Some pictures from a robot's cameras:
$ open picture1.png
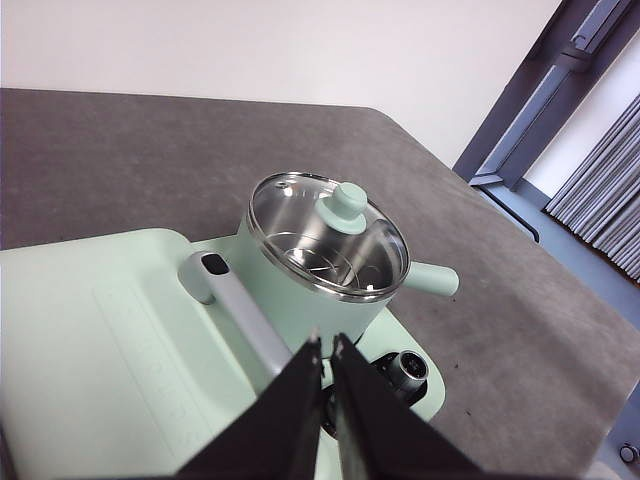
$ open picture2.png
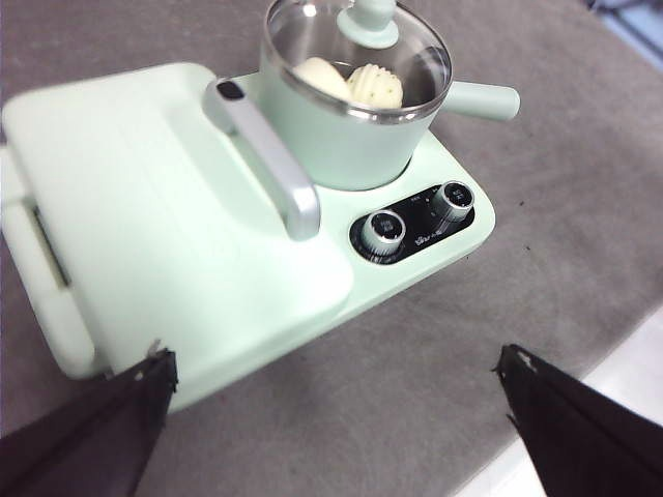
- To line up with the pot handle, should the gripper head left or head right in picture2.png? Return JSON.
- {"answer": "right"}
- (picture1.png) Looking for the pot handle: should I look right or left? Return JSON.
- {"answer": "right"}
